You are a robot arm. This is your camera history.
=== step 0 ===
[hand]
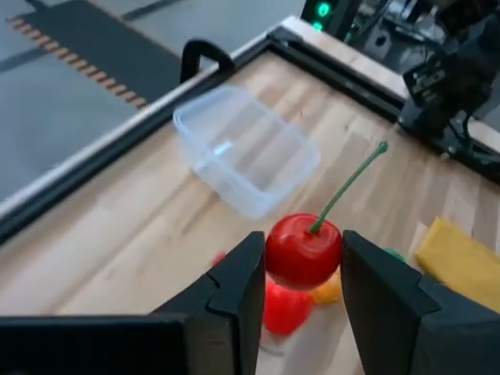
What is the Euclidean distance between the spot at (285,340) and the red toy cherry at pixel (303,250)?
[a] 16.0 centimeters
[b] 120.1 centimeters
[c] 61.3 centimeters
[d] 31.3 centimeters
[d] 31.3 centimeters
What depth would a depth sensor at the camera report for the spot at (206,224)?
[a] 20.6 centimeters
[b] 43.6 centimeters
[b] 43.6 centimeters
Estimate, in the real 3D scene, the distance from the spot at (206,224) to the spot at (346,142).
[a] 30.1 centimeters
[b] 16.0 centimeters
[a] 30.1 centimeters
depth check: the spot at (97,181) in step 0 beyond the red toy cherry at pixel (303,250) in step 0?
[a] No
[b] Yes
[b] Yes
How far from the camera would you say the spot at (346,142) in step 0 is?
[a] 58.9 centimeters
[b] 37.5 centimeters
[a] 58.9 centimeters
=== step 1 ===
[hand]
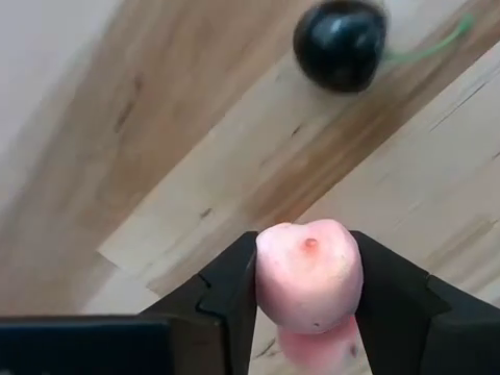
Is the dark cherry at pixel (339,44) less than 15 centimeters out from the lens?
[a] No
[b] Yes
[b] Yes
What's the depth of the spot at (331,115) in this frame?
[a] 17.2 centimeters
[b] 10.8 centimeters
[b] 10.8 centimeters
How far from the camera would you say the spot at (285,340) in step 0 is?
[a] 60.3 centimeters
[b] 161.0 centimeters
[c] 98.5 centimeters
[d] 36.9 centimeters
[d] 36.9 centimeters
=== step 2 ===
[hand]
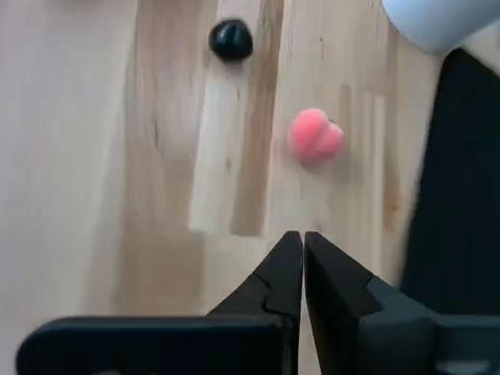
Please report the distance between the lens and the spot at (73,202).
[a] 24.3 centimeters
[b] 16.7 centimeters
[b] 16.7 centimeters
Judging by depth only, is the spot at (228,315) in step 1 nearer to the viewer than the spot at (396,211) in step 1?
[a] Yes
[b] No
[a] Yes
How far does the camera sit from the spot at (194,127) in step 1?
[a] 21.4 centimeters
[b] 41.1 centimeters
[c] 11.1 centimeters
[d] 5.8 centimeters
[c] 11.1 centimeters
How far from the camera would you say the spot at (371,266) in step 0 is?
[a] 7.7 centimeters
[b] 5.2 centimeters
[a] 7.7 centimeters
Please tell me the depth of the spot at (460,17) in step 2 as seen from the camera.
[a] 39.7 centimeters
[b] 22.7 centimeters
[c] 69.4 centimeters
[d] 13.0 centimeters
[b] 22.7 centimeters
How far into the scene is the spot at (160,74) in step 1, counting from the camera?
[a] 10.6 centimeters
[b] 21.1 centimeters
[a] 10.6 centimeters
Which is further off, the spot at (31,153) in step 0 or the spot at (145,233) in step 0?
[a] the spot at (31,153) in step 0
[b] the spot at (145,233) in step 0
[a] the spot at (31,153) in step 0
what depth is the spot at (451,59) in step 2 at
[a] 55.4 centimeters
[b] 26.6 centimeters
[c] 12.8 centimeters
[b] 26.6 centimeters
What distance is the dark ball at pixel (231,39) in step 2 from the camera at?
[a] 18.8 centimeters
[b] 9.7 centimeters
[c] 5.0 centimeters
[a] 18.8 centimeters
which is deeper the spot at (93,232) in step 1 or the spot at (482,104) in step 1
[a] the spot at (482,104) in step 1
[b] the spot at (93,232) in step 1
[b] the spot at (93,232) in step 1
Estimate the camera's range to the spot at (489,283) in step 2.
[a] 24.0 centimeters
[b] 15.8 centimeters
[a] 24.0 centimeters
